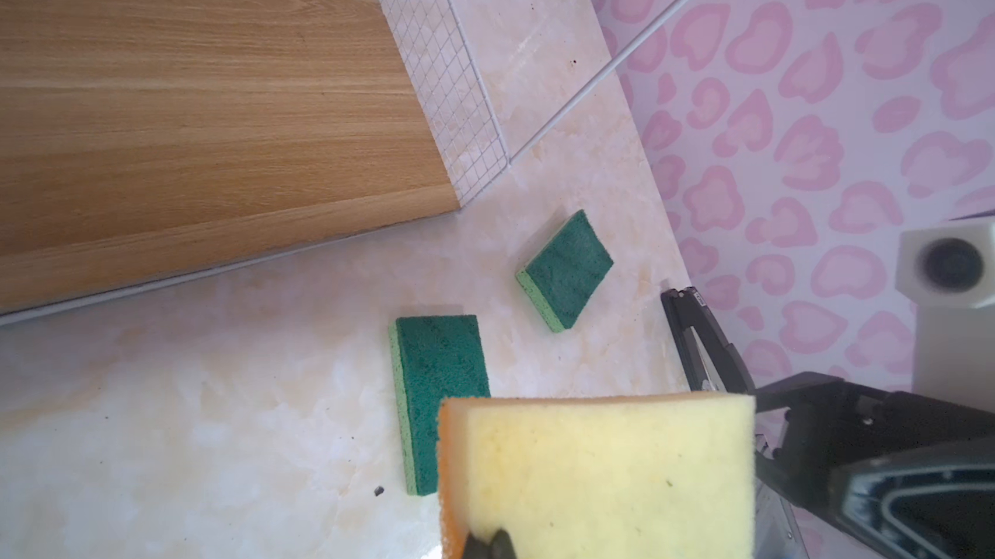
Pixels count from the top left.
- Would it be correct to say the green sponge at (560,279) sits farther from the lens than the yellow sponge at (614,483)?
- Yes
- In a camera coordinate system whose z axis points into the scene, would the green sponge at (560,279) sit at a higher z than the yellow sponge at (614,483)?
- Yes
